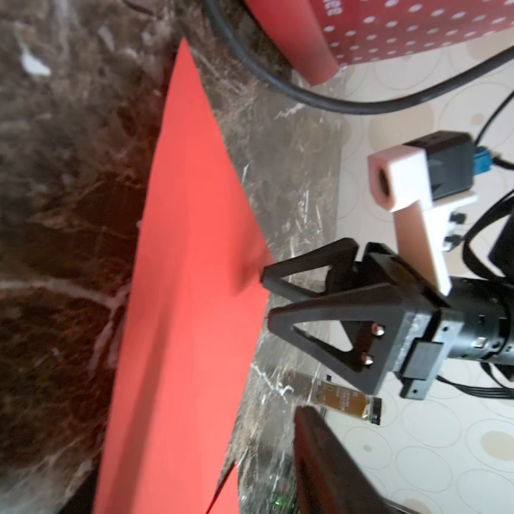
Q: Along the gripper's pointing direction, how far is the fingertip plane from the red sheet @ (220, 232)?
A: 96 millimetres
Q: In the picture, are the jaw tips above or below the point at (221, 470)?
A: Above
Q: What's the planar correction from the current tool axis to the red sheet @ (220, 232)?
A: Left: 2 millimetres, then up: 23 millimetres
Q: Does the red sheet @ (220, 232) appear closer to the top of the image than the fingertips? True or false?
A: True
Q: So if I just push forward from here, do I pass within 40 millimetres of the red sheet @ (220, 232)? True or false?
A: True
